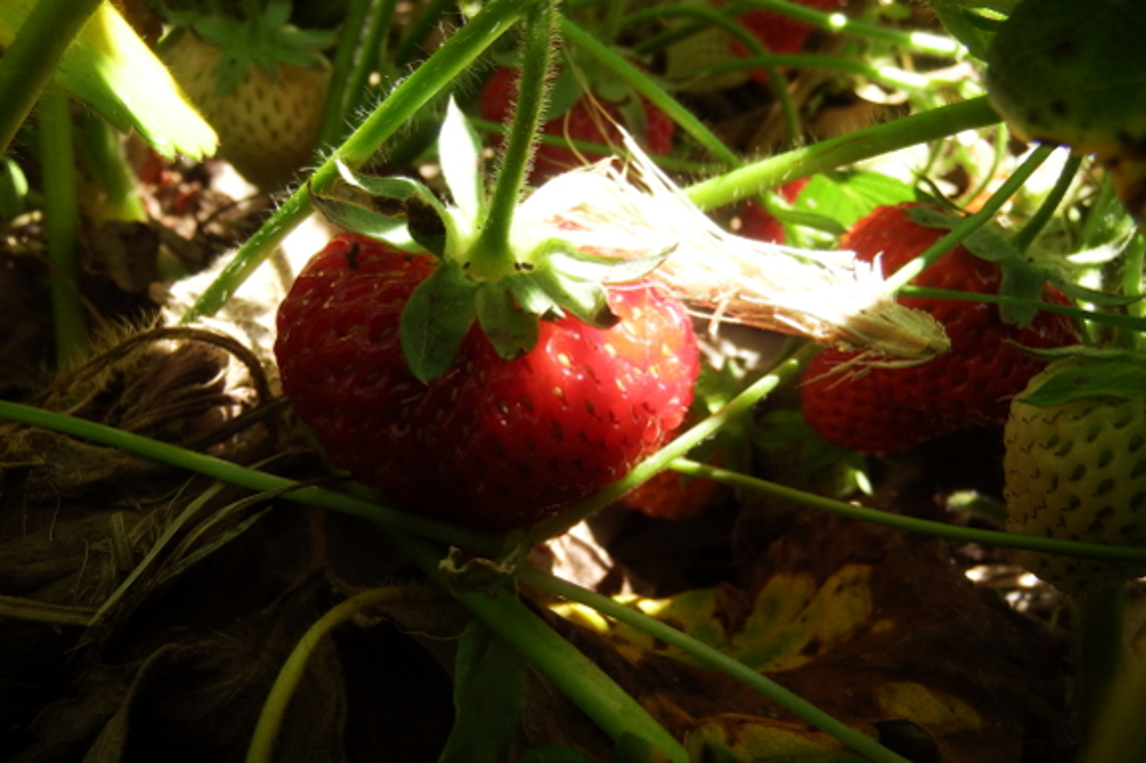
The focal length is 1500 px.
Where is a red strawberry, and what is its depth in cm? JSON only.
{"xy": [483, 397], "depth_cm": 13.1}
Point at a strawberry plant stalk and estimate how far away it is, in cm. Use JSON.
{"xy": [844, 150], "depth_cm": 14.7}
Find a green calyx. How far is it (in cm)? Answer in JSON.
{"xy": [463, 242], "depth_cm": 13.4}
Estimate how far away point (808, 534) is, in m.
0.17
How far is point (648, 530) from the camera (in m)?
0.18
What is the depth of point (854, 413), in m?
0.16
